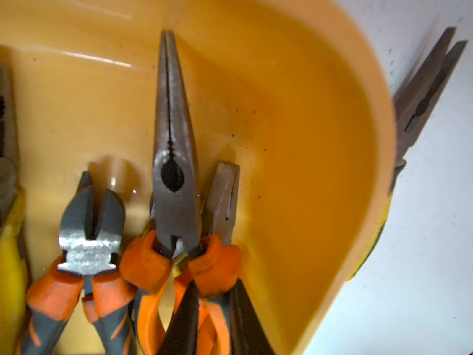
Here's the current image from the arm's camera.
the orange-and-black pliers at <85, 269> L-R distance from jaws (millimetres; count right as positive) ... -65
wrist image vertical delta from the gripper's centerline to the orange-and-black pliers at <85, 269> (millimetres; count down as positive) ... -8
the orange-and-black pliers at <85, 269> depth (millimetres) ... 96
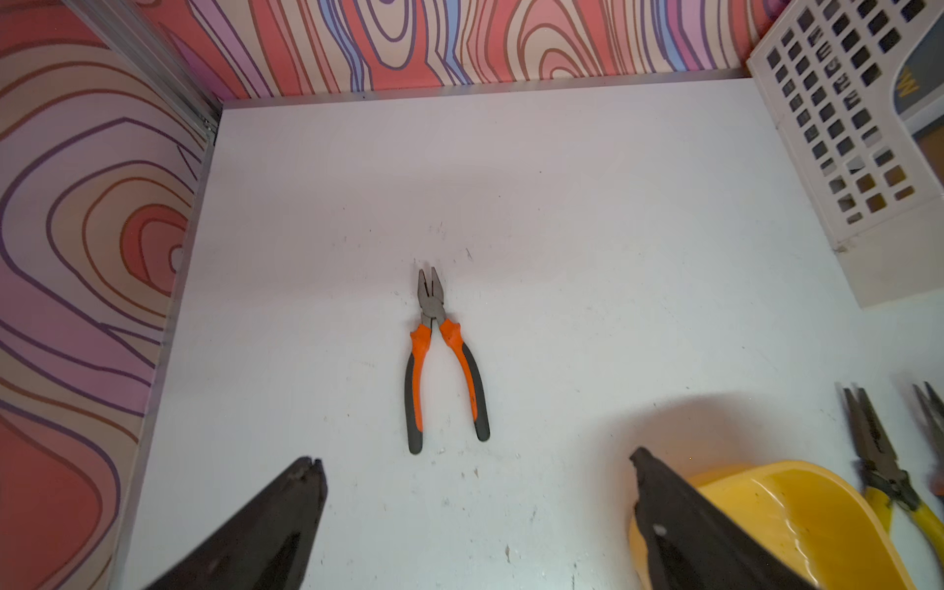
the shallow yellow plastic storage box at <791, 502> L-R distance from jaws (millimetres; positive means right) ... 267
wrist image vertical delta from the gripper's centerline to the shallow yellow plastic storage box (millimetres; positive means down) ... 185
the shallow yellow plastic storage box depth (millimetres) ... 275
